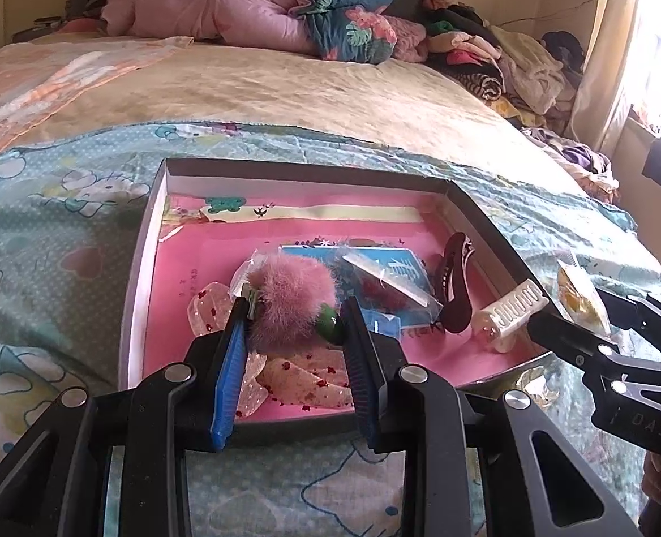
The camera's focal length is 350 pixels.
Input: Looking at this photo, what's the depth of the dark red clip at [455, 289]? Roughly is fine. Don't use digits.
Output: Twenty-five centimetres.
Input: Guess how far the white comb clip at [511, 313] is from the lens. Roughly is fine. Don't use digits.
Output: Twenty-two centimetres.
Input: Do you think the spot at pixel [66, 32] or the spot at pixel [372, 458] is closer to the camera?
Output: The spot at pixel [372, 458].
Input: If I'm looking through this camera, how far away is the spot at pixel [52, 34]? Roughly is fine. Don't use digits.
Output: Ninety-four centimetres.
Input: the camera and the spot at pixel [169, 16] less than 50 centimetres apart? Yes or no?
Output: No.
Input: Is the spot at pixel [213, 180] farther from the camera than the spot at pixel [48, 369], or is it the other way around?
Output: The spot at pixel [213, 180].
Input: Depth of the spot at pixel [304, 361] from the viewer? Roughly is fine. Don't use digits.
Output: Seventeen centimetres.
